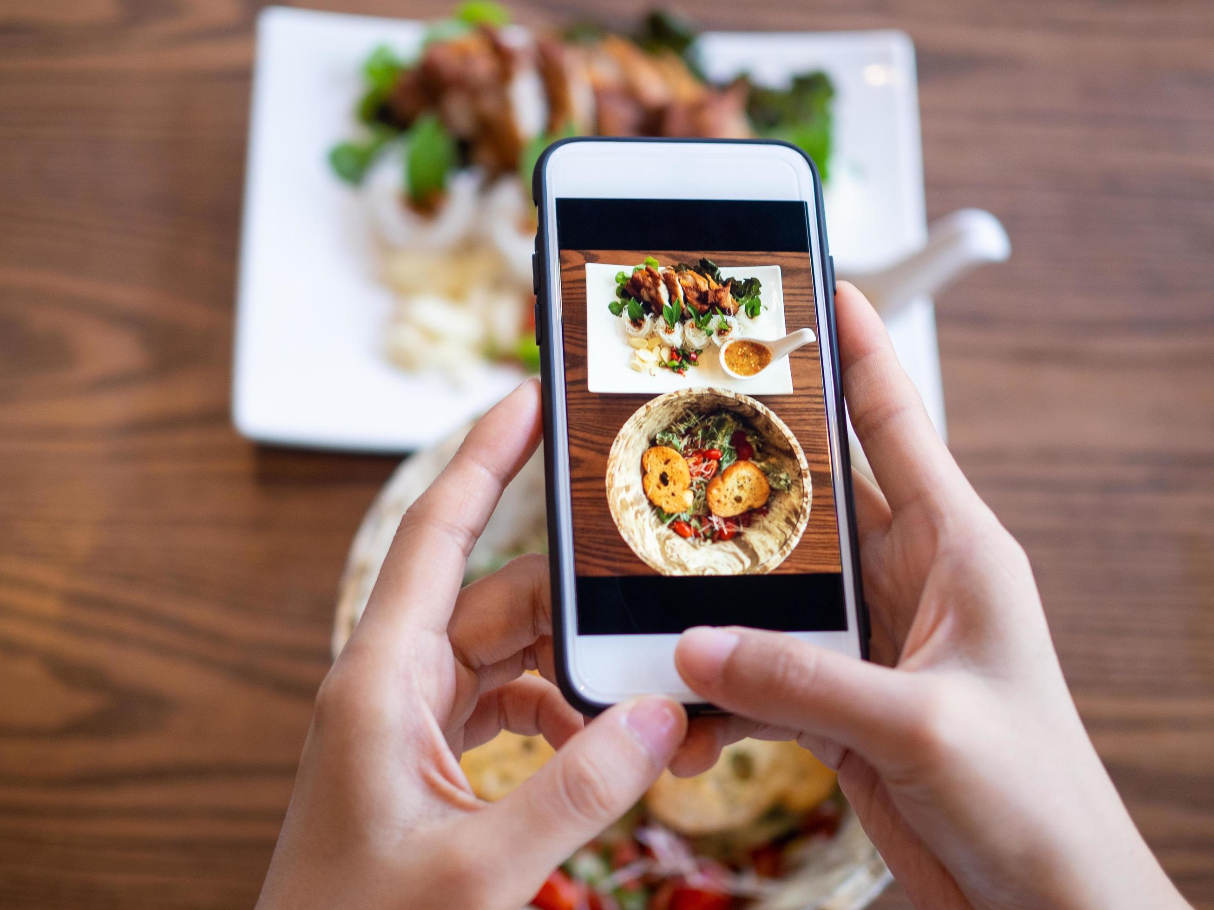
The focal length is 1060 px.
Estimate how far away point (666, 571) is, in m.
0.256
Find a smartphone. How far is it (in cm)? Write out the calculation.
Position in the image: (689, 409)
Opposite edges: (680, 142), (697, 707)
Size in pixels = √((697 - 680)² + (707 - 142)²) = 565 px
Physical size ≈ 14.4 cm
Depth = focal length × physical size / size in pixels = 1060 × 14.4 / 565 = 27.0 cm
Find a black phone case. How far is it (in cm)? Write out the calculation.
Position in the image: (560, 432)
Opposite edges: (663, 141), (687, 710)
Size in pixels = √((687 - 663)² + (710 - 141)²) = 570 px
Physical size ≈ 13.8 cm
Depth = focal length × physical size / size in pixels = 1060 × 13.8 / 570 = 25.7 cm
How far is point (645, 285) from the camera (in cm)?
27.4
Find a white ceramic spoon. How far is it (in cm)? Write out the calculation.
Position in the image: (936, 261)
Opposite edges: (868, 298), (1003, 225)
Size in pixels = √((1003 - 868)² + (298 - 225)²) = 153 px
Physical size ≈ 5.8 cm
Depth = focal length × physical size / size in pixels = 1060 × 5.8 / 153 = 40.2 cm
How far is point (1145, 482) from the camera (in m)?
0.469
